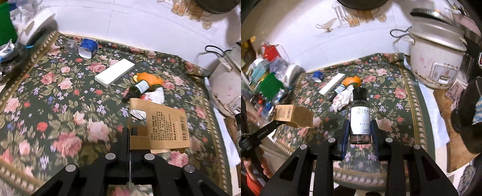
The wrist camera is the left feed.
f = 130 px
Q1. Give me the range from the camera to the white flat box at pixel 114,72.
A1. Close to 39.7 centimetres.

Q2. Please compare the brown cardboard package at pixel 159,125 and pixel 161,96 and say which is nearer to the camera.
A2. That would be the brown cardboard package at pixel 159,125.

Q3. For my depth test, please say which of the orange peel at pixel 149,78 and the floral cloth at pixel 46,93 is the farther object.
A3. Probably the orange peel.

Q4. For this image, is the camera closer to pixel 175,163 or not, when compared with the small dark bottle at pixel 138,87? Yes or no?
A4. Yes

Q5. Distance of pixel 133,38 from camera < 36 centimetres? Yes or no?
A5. No

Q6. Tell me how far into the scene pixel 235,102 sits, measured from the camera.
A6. Maybe 32.9 centimetres.

